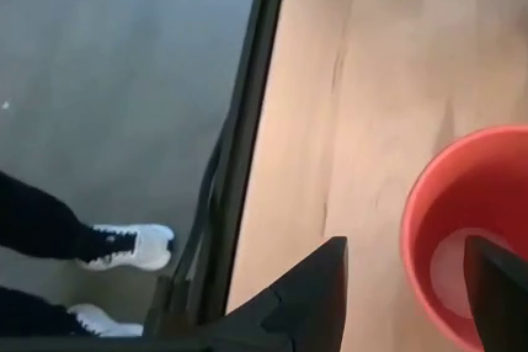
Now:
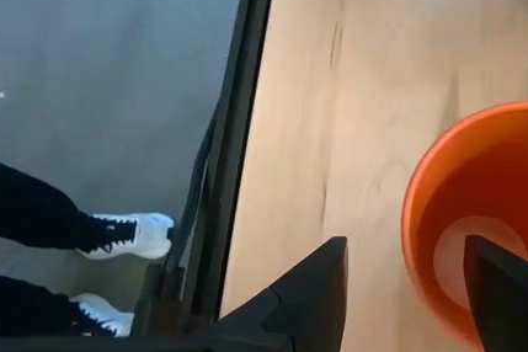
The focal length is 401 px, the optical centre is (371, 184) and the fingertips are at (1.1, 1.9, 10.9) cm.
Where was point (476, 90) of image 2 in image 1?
[470, 114]
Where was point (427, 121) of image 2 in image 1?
[424, 141]
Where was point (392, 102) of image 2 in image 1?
[390, 124]
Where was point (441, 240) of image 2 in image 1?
[437, 252]
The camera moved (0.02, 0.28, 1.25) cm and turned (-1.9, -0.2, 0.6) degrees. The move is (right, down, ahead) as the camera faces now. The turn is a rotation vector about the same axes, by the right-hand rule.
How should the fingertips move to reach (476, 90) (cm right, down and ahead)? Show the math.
In image 1: (470, 114)
Lens distortion: small
Without the rotation = (470, 114) rotated by (1.9, 0.2, -0.6) degrees = (471, 99)
Disparity in y = 99 − 90 = 9 px, too small to triangulate
Depth by eye ≈ 24.2 cm
Right of the camera = (x − centre x) × depth / focal length = (476 − 371) × 24.2 / 401 = 6.3 cm
Down from the camera = (y − centre y) × depth / focal length = (90 − 184) × 24.2 / 401 = -5.7 cm
Offset = (right, down, depth) − fingertips = (6.3, -5.7, 24.2) − (1.1, 1.9, 10.9) = (5.2, -7.6, 13.3) cm
Between the fingers? no
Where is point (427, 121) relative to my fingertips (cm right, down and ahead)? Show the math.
In image 1: (424, 141)
Lens distortion: small
Without the rotation = (424, 141) rotated by (1.9, 0.2, -0.6) degrees = (425, 127)
Disparity in y = 127 − 121 = 6 px, too small to triangulate
Depth by eye ≈ 23.8 cm
Right of the camera = (x − centre x) × depth / focal length = (427 − 371) × 23.8 / 401 = 3.3 cm
Down from the camera = (y − centre y) × depth / focal length = (121 − 184) × 23.8 / 401 = -3.7 cm
Offset = (right, down, depth) − fingertips = (3.3, -3.7, 23.8) − (1.1, 1.9, 10.9) = (2.2, -5.6, 12.9) cm
Between the fingers? no
